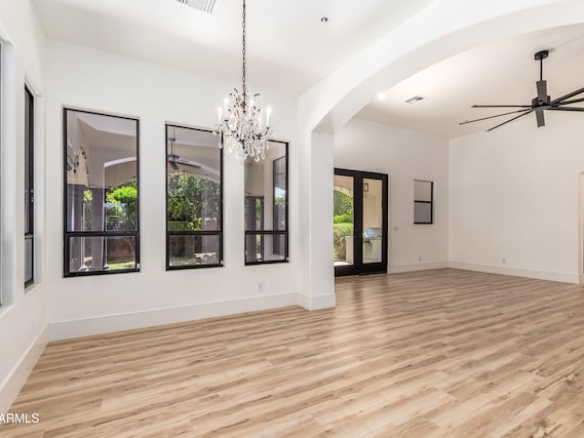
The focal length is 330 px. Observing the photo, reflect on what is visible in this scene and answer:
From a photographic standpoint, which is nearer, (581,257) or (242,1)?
(242,1)

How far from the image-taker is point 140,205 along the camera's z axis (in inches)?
159

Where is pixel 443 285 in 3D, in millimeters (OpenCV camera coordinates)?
(2968, 1303, 6480)

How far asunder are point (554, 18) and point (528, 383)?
9.11 feet

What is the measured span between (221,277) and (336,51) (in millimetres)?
3183

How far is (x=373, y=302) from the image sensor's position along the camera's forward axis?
5220 mm

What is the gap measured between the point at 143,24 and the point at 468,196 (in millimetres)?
8109

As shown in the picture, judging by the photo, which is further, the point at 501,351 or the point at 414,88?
the point at 414,88

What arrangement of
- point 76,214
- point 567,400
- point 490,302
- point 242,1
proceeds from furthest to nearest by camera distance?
1. point 490,302
2. point 76,214
3. point 242,1
4. point 567,400

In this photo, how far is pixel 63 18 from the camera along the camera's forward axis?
3.27m

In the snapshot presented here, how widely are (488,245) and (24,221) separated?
8863 millimetres

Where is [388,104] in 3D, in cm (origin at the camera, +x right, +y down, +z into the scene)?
(183, -218, 630)

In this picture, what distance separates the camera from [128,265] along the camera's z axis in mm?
4028

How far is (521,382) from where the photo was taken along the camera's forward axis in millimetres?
2612

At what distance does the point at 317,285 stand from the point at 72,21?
4.19 metres

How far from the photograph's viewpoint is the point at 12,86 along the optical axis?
8.22 ft

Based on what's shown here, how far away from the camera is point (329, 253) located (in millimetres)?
5023

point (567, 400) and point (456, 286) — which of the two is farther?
point (456, 286)

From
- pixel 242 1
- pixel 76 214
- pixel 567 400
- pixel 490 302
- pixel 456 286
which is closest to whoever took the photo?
pixel 567 400

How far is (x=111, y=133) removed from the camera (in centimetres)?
403

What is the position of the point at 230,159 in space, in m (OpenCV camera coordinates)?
(-0.85, -0.83, 4.62)

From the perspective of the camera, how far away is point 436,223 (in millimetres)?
8782

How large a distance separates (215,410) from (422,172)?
25.5 feet
